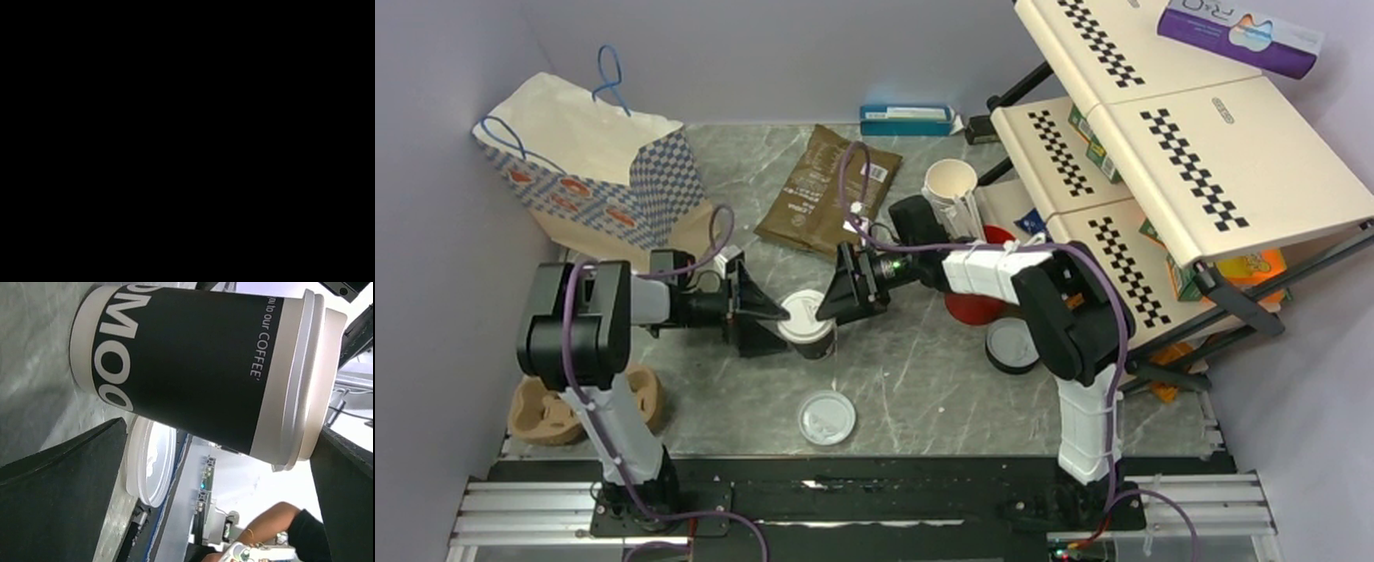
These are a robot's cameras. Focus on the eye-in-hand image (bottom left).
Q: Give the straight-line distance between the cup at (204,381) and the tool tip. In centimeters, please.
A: Distance is 3.0 cm.
